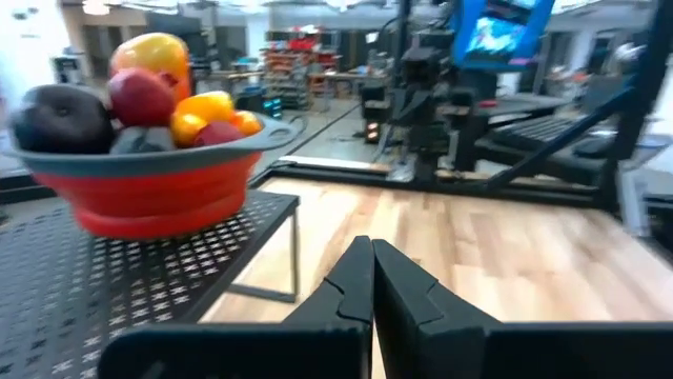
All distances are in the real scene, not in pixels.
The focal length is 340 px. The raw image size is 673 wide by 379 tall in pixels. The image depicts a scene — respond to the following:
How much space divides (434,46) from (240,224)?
1.362 ft

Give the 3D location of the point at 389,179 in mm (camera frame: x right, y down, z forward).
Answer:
(91, -24, 619)

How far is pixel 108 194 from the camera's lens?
0.201 m

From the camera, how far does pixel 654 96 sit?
0.580 m

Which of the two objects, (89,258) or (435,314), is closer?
(435,314)

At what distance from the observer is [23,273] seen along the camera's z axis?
211 mm

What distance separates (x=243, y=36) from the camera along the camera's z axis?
3792mm

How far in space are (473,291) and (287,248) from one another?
23.4cm

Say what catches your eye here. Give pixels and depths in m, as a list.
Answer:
- red bowl (158, 195): 0.212 m

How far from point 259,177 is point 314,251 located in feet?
0.787

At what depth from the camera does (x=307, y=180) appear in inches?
25.32

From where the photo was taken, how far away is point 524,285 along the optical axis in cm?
40.1

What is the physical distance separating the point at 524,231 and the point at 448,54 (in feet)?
0.964

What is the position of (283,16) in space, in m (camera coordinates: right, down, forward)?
(-0.619, -1.943, 3.735)

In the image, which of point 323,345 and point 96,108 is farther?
point 96,108

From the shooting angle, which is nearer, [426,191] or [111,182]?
[111,182]

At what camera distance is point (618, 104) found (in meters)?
0.602

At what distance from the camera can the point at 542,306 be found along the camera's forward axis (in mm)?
369
